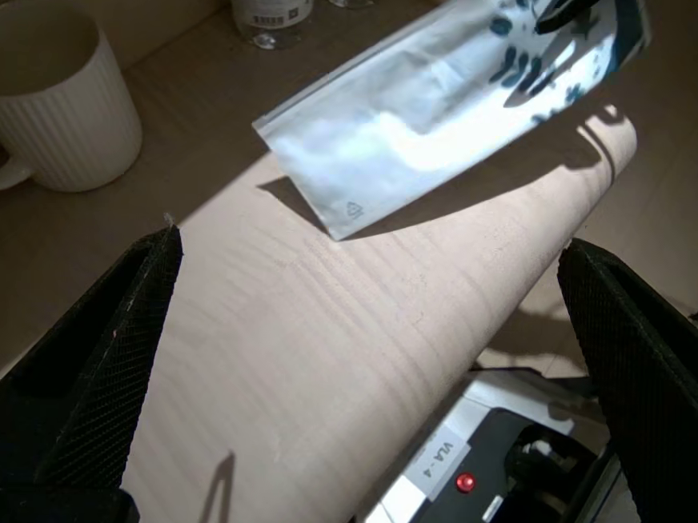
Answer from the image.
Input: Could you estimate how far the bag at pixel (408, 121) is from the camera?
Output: 0.320 meters
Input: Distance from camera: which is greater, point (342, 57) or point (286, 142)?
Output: Point (342, 57)
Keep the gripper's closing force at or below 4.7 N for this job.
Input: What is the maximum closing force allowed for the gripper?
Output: 4.7 N
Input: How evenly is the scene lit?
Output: Unevenly, with a bright patch and dark surroundings
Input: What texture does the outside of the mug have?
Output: Vertical ribs
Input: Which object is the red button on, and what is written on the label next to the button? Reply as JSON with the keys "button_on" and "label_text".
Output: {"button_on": "black and white device", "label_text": "VLA - 4"}
